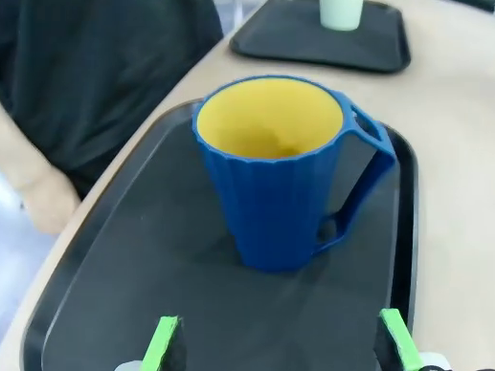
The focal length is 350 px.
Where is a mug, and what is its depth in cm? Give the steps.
Position in the image: (271, 131)
Edge pixels: (217, 192), (385, 131)
Size in the image = sqrt((385 - 217)^2 + (192 - 131)^2) = 179 px
Physical size: about 10.3 cm
Distance = focal length * physical size / size in the image = 350 * 10.3 / 179 = 20.1 cm
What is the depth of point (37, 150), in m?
0.339
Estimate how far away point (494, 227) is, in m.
0.268
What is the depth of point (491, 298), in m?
0.229
